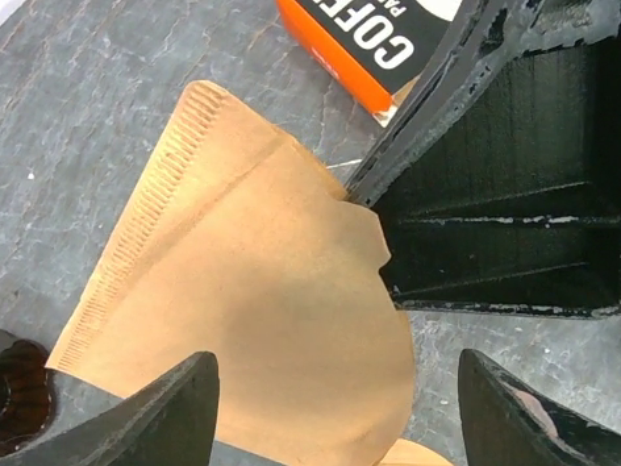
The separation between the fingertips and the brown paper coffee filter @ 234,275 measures 35 mm.
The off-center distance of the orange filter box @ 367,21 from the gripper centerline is 21 mm right.
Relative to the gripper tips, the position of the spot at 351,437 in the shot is lower.
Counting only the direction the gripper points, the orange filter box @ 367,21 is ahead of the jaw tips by 312 mm.
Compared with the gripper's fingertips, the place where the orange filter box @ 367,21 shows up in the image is higher.
